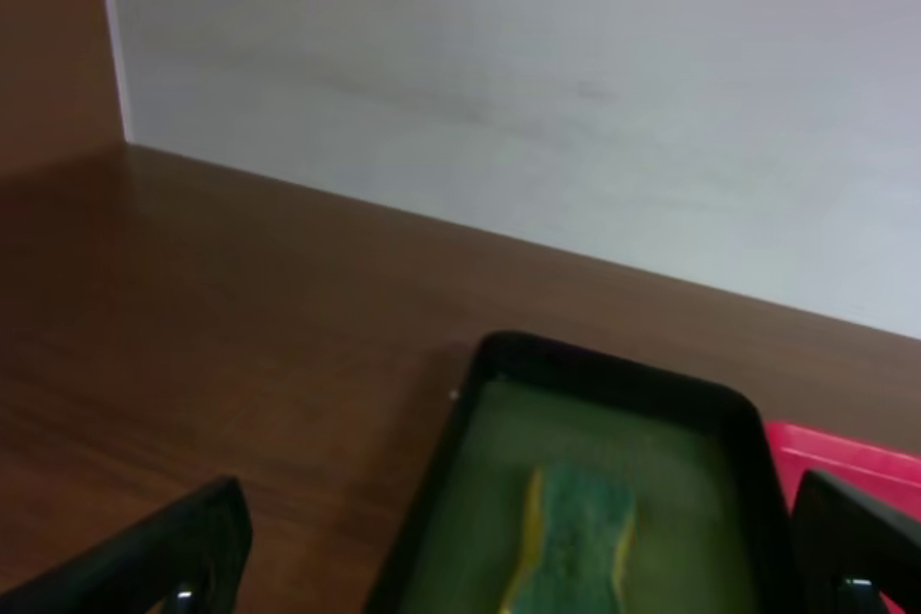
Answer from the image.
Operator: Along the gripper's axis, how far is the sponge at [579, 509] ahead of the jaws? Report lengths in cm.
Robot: 13.4
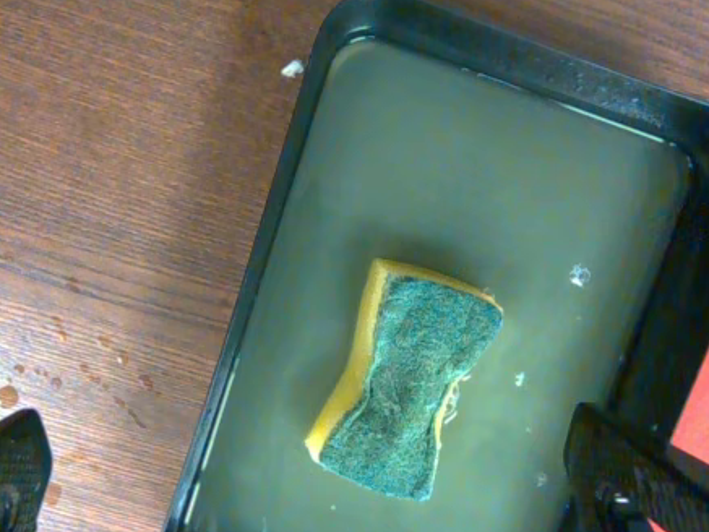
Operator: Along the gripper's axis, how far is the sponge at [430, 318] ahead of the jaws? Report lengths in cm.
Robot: 11.1
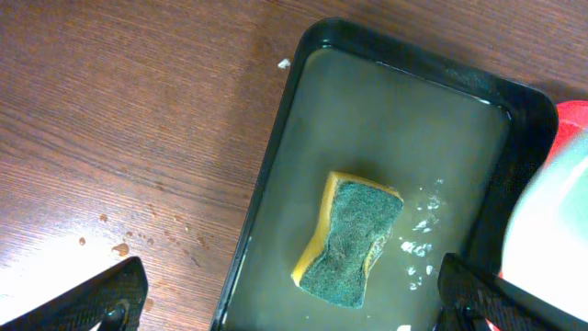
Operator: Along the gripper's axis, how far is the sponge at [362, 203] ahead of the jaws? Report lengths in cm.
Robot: 11.2
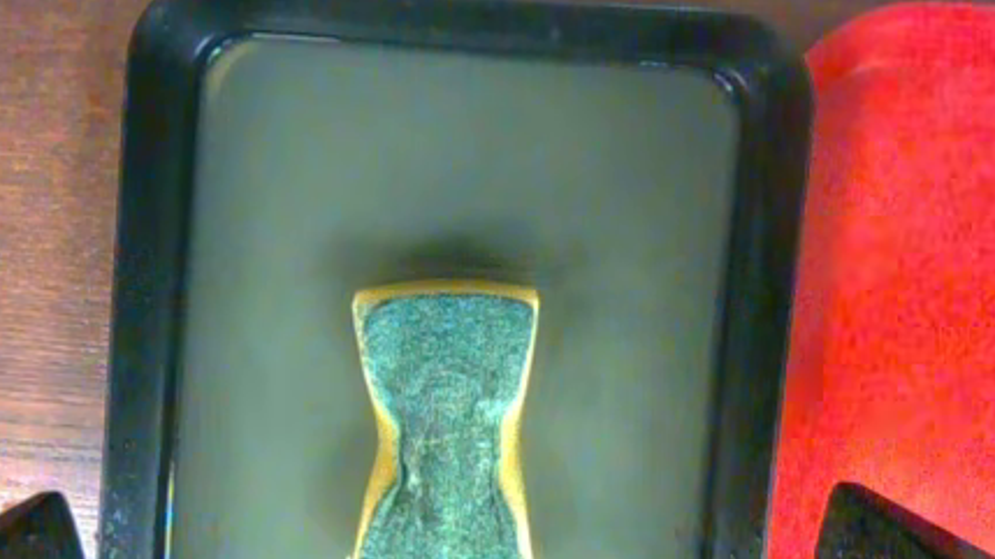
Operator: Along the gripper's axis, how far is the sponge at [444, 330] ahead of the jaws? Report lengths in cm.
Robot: 11.7
